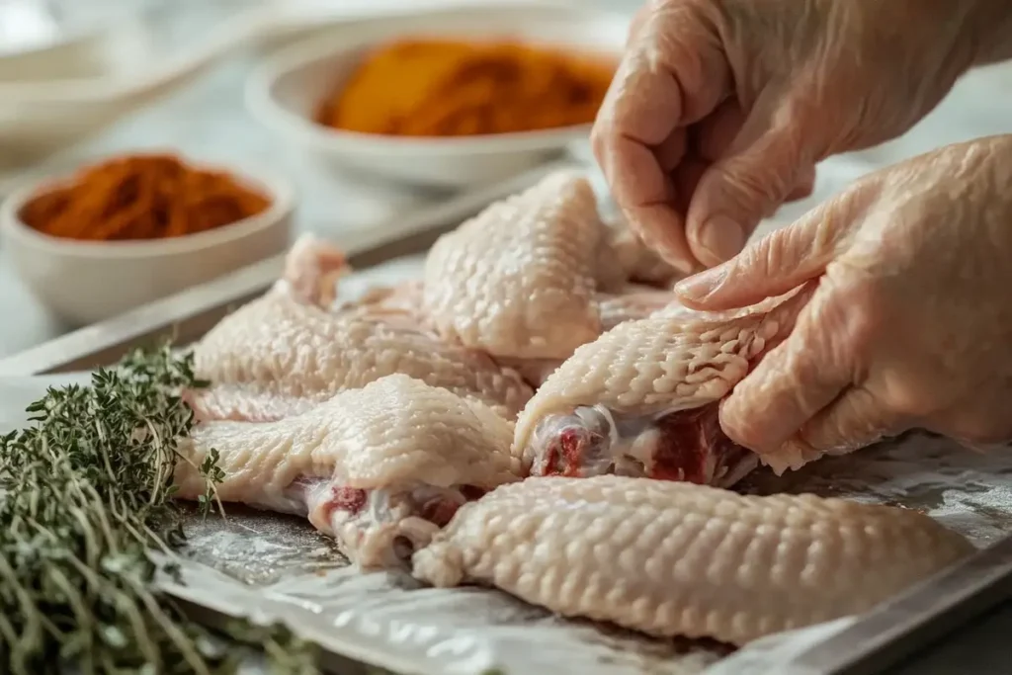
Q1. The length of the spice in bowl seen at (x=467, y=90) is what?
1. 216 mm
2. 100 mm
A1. 2

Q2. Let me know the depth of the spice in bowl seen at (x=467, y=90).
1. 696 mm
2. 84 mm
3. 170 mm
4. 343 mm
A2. 1

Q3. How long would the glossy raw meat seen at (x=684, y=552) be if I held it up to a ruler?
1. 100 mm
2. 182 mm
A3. 1

